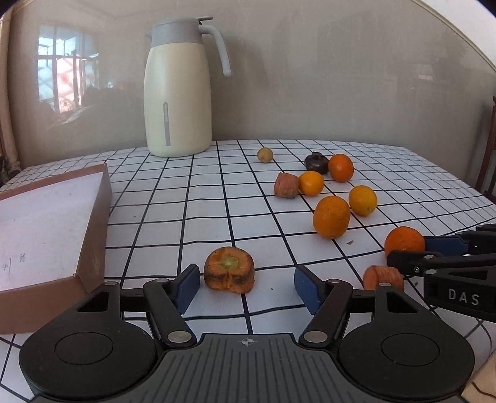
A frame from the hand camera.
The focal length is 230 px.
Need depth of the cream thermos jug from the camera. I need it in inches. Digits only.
13.9
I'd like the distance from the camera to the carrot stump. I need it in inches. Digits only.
6.0
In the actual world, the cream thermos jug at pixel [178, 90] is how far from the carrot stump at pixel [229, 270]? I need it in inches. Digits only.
13.5
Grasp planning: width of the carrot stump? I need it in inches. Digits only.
1.4
